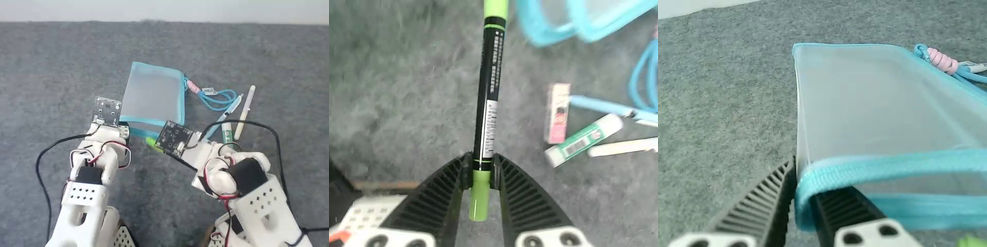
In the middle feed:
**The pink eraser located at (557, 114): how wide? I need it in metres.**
0.020 metres

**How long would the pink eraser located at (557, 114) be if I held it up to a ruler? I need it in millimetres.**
60 millimetres

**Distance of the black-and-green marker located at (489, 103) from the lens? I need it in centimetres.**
12.3 centimetres

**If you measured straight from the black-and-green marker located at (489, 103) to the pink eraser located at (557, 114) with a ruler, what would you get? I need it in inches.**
4.7 inches

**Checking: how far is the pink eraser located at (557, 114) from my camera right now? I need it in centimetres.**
22.5 centimetres

